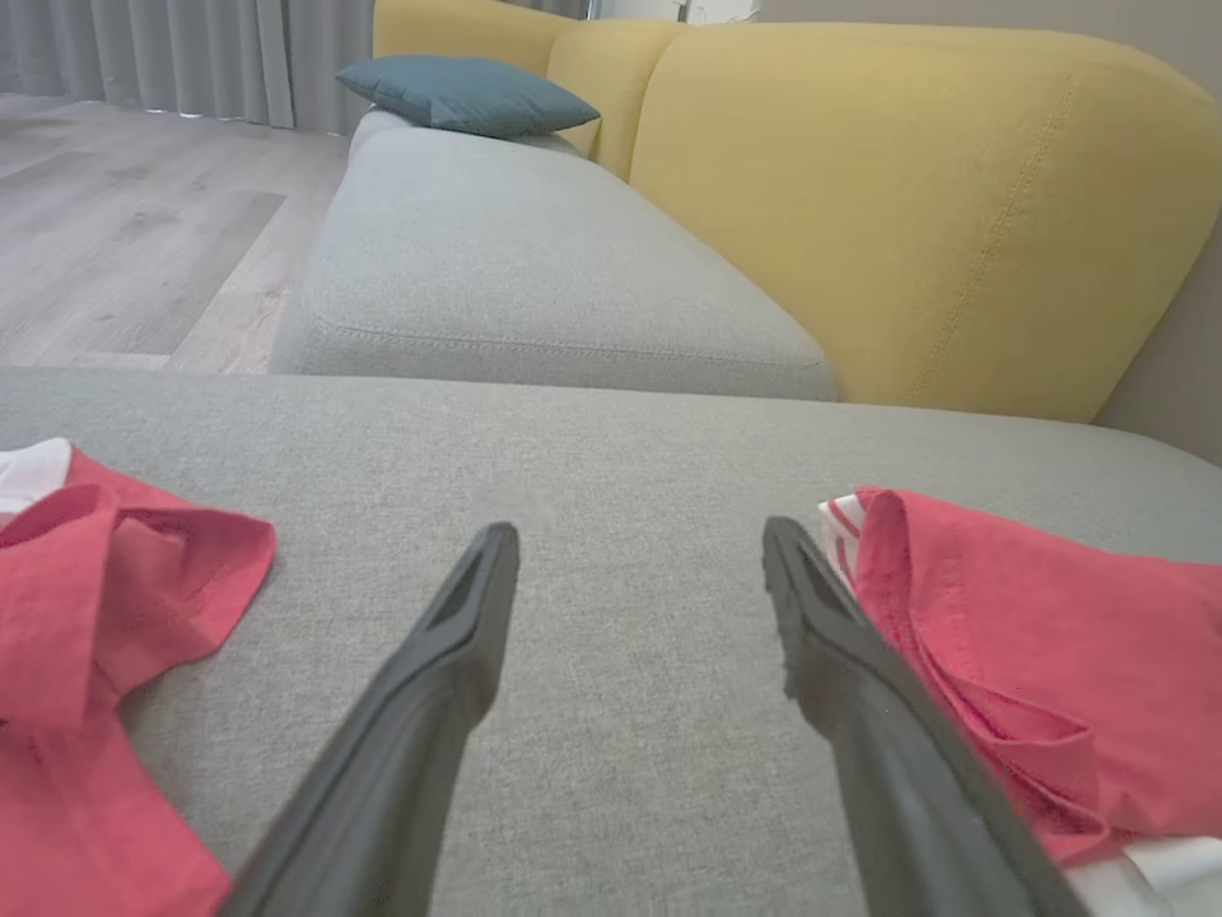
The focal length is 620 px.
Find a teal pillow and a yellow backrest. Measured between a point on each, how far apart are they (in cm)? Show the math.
Teal pillow: pixel (452, 93), depth ≈ 137.3 cm
Yellow backrest: pixel (950, 180), depth ≈ 59.1 cm
Offset in the image plane ≈ 92.5 cm
Depth offset = 137.3 - 59.1 = 78.2 cm
Straight-line distance = √(offset in the image plane² + depth offset²) = √(92.5² + 78.2²) = 121.1 cm
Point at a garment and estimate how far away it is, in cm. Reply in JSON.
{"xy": [33, 581], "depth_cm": 13.6}
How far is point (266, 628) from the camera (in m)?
0.195
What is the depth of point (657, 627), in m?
0.226
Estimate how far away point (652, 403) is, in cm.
41.0
